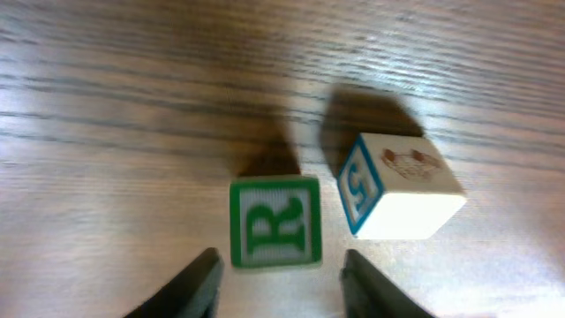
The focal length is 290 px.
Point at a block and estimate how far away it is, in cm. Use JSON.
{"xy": [401, 191], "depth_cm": 8.8}
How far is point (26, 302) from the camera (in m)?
0.18
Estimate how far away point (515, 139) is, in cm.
12.2
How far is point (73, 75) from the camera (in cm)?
8.2
